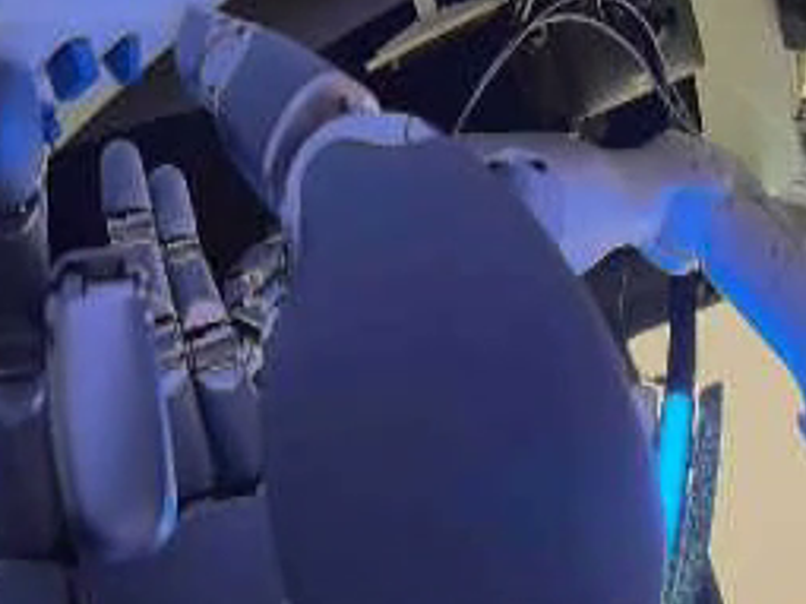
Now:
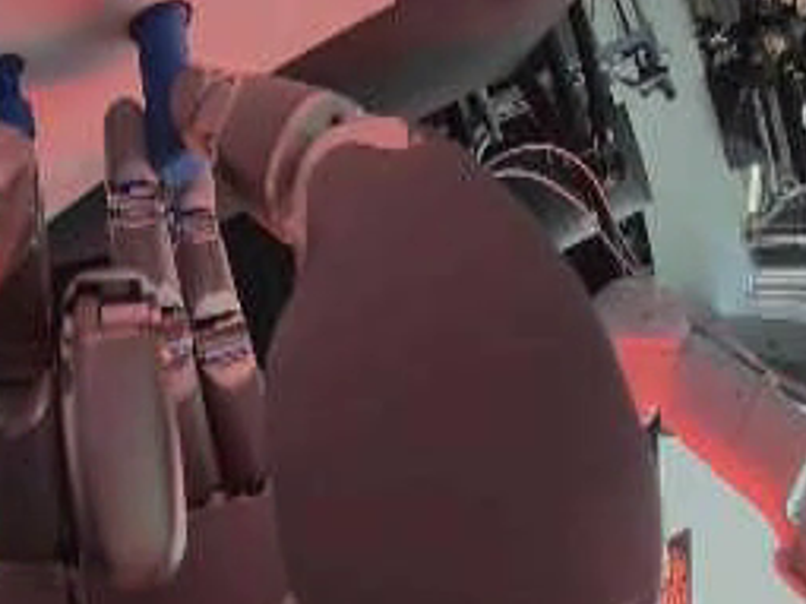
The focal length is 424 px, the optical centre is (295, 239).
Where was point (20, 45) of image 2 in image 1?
out of view
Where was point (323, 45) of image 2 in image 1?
out of view
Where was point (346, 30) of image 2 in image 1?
out of view
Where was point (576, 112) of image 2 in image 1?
out of view
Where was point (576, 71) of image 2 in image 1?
out of view
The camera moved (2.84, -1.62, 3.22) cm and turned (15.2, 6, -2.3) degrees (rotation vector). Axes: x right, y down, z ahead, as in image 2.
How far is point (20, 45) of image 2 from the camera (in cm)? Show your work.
Same point in image 1: out of view, so can't triangulate
Estimated depth ~ 10.3 cm
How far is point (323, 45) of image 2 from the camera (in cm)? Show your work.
Same point in image 1: out of view, so can't triangulate
Estimated depth ~ 22.7 cm
